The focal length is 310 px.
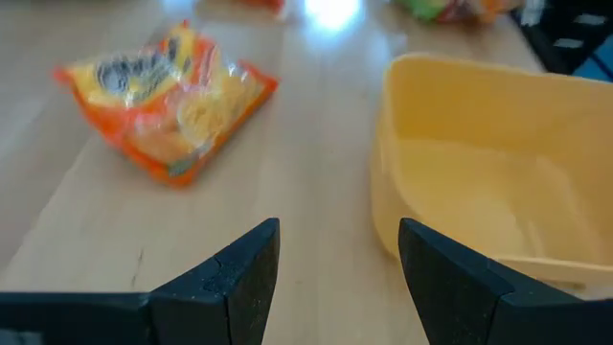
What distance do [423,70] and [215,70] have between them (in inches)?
6.55

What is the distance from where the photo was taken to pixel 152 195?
225 mm

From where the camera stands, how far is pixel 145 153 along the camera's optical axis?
21.7 centimetres

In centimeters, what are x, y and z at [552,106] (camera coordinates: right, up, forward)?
(19.5, 5.5, 24.6)

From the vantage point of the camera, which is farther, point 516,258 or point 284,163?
point 284,163

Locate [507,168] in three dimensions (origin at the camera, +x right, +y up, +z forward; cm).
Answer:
(18.1, 0.7, 28.2)

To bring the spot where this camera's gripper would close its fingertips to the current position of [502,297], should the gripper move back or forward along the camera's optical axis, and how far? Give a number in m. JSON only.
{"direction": "back", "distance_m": 0.052}

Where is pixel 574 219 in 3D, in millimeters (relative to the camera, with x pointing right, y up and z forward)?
(219, -37, 254)

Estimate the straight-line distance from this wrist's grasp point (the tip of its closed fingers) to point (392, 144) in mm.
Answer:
88

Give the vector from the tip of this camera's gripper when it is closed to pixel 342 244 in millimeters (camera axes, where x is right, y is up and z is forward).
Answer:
(13, -30, 111)

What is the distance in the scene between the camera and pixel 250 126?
27.5 cm

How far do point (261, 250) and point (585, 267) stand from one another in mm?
196

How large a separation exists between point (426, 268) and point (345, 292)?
12.8 cm

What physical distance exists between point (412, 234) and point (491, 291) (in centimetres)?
3.5

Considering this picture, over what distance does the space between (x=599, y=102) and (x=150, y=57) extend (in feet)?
1.183

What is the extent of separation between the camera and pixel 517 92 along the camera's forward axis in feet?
0.781

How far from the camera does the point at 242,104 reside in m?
0.259

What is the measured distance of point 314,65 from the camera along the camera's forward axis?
0.337m

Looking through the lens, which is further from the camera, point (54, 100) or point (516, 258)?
point (54, 100)

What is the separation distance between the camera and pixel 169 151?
0.218m

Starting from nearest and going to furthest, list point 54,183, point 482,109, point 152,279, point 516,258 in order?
point 516,258 → point 152,279 → point 54,183 → point 482,109

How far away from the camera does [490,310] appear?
0.195ft

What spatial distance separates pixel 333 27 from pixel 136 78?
0.811ft

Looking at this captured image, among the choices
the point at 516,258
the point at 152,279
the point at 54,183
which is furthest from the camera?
the point at 54,183

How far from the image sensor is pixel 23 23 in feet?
1.046

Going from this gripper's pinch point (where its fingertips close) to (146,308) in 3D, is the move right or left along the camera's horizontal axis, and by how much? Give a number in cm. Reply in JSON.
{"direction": "left", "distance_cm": 2.9}

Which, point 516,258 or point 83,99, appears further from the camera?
point 83,99
